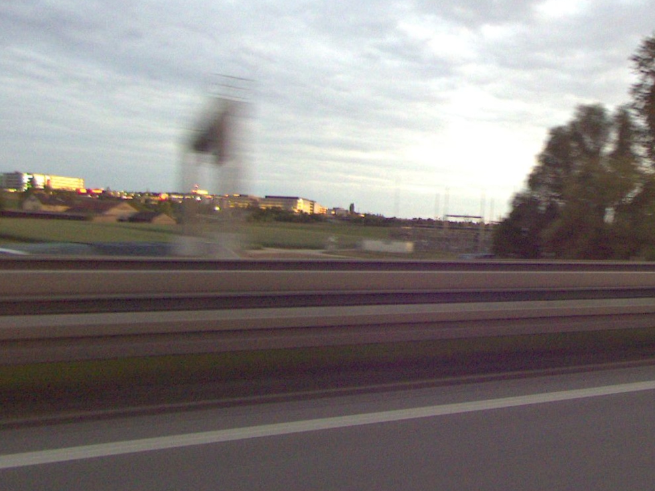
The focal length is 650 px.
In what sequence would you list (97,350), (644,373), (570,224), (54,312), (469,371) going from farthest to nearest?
1. (570,224)
2. (54,312)
3. (644,373)
4. (469,371)
5. (97,350)

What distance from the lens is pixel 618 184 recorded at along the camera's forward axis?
67.5 m

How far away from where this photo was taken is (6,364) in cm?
579

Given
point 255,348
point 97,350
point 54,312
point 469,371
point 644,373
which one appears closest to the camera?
point 97,350

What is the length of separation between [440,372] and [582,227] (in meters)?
69.1

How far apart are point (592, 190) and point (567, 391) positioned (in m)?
71.8

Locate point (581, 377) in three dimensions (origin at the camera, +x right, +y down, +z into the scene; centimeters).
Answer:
(300, 151, 735)

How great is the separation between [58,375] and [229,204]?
22477mm

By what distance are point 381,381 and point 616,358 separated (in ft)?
11.0

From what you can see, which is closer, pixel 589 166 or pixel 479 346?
pixel 479 346

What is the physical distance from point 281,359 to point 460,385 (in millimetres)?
1978

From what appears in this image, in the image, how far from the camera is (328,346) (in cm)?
669

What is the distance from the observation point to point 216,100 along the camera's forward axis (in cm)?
3082

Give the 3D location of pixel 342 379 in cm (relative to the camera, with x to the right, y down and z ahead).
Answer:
(17, 134, 688)

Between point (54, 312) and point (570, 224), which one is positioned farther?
point (570, 224)

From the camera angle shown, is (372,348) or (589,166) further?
(589,166)

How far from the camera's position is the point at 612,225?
217 feet

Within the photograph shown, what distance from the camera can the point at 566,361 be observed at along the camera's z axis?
7.72 metres

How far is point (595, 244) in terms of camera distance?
69.3m

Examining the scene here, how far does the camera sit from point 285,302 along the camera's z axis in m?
9.76

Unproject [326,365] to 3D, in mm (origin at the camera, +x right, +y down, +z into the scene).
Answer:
(8, 1278, 7362)

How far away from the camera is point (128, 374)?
6935 mm

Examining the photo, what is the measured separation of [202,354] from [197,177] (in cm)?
4052
